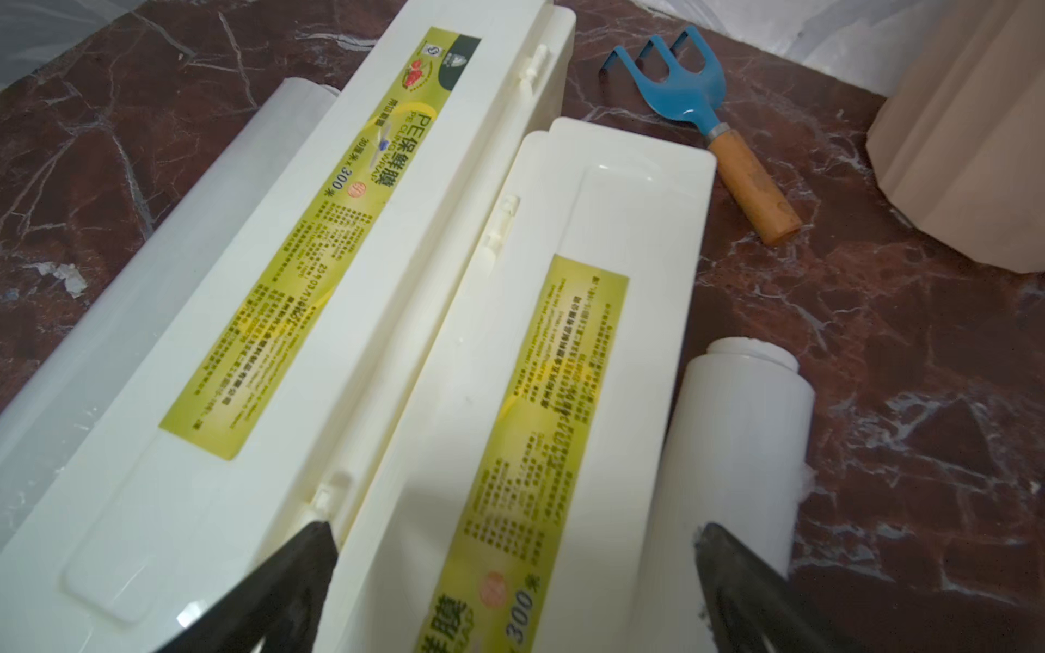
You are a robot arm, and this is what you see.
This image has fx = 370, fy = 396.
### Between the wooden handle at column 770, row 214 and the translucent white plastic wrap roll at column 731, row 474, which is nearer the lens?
the translucent white plastic wrap roll

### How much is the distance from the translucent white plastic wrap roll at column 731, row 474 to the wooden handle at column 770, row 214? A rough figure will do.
17 cm

